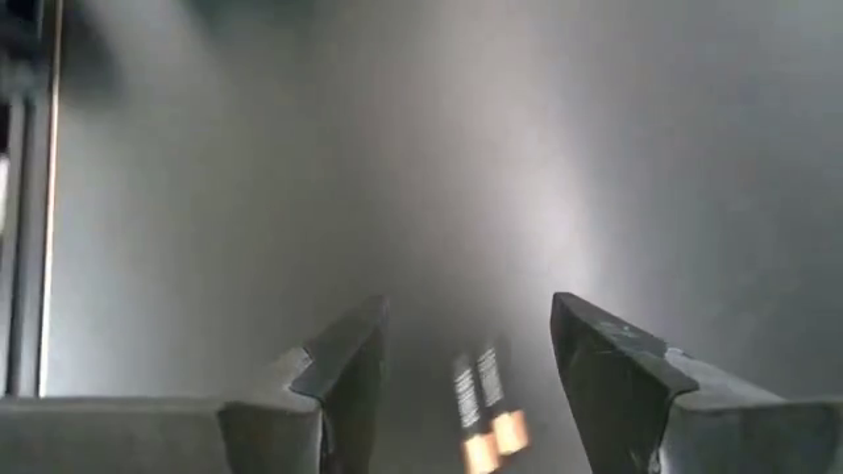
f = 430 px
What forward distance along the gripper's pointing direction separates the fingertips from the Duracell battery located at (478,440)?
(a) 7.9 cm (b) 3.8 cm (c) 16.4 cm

b

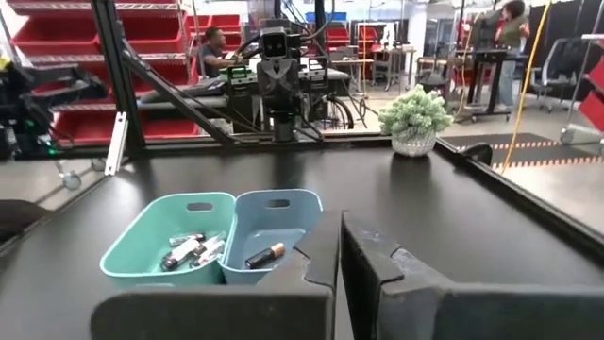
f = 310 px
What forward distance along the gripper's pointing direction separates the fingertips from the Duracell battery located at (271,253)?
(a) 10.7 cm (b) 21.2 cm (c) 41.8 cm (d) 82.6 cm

b

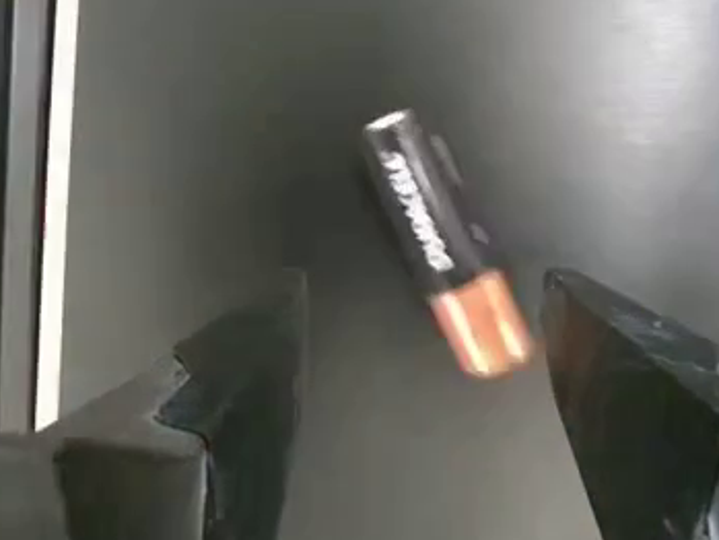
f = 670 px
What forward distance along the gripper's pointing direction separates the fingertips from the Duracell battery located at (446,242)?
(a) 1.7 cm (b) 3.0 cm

b

